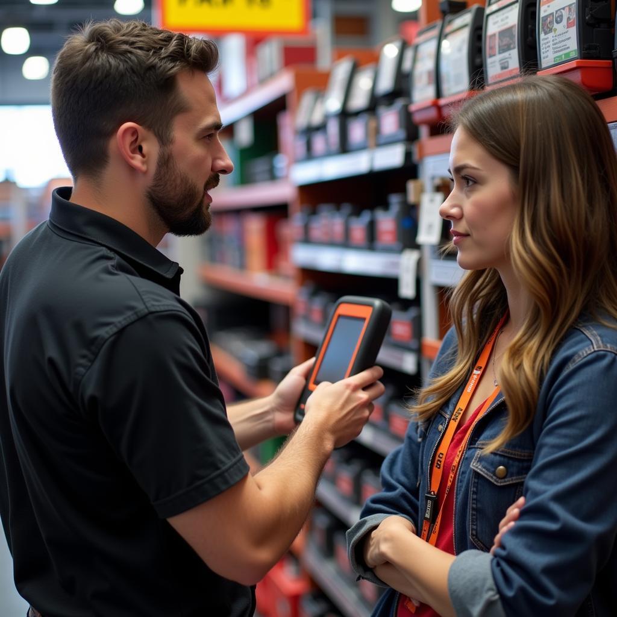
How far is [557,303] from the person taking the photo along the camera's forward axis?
49.3 inches

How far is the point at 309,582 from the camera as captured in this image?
3555 mm

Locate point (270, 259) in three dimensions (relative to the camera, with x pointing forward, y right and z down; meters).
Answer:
(4.25, -0.21, -0.28)

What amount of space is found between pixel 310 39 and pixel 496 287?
2900 millimetres

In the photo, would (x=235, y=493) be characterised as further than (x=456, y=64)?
No

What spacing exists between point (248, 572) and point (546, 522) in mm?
502

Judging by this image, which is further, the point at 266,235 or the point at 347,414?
the point at 266,235

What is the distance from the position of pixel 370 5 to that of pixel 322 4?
2.29ft

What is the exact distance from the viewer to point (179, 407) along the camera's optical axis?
120cm

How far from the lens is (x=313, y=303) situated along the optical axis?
3211mm

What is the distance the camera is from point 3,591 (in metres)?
4.40

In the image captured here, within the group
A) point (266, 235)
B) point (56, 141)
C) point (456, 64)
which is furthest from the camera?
point (266, 235)

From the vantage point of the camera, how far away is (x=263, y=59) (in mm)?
4078

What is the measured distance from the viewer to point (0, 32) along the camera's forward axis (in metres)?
11.0

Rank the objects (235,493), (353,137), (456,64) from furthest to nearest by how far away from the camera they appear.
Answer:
(353,137) > (456,64) > (235,493)

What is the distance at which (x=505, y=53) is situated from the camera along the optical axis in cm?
160

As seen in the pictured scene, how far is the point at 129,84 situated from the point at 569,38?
2.71 feet

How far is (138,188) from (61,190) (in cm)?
19

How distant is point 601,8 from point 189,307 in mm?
933

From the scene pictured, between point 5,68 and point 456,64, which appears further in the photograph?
point 5,68

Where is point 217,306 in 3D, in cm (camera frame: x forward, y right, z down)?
(544, -65, -1)

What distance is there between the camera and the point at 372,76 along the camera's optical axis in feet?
8.72

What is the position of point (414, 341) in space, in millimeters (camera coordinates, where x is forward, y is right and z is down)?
(2346, 329, 102)
